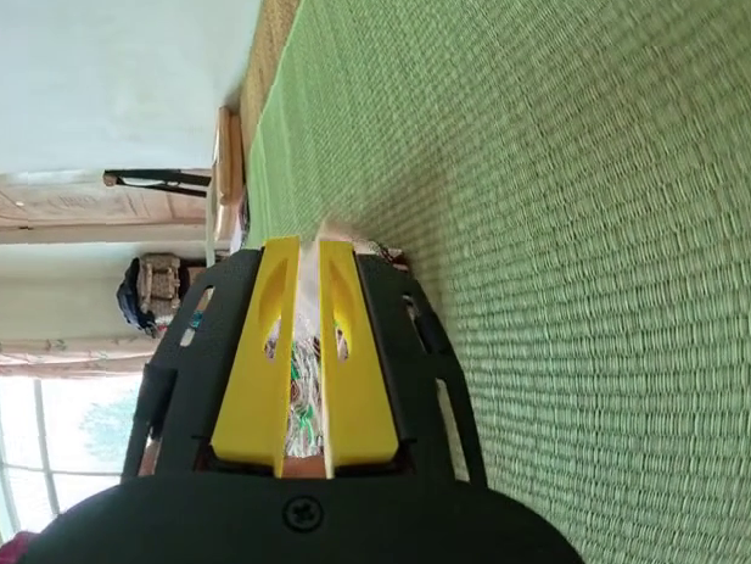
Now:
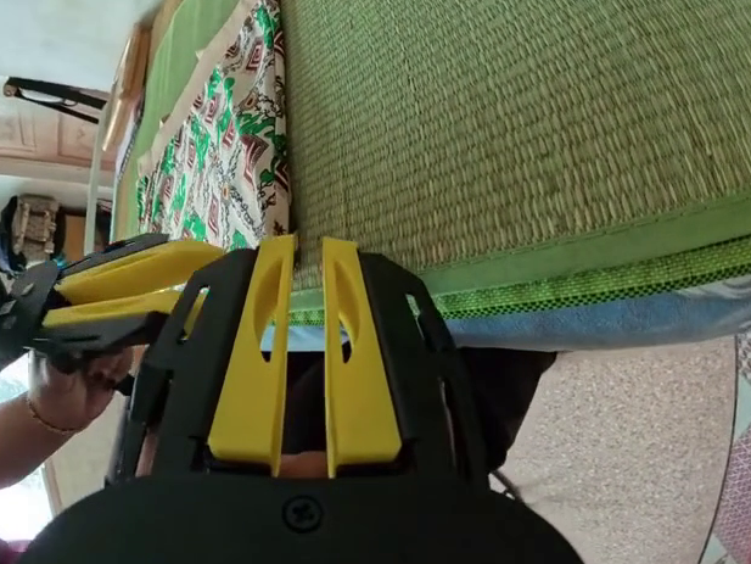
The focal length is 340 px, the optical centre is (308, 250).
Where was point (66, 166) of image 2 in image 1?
[182, 225]
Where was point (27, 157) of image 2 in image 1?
[142, 223]
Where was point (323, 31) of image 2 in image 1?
[490, 436]
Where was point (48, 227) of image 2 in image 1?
[172, 283]
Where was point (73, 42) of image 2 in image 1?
[161, 132]
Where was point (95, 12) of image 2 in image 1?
[174, 104]
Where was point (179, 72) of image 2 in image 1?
[282, 216]
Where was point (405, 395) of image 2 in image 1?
on the gripper
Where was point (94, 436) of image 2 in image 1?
hidden
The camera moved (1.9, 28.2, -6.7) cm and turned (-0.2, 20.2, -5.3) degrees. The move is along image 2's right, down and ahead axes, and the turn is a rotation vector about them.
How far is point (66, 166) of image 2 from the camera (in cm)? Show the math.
Same point in image 1: (182, 225)
Lens distortion: too large to triangulate
Estimated depth ~ 201.2 cm
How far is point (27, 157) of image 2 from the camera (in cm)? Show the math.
Same point in image 1: (142, 223)
Lens distortion: too large to triangulate
Estimated depth ~ 179.6 cm
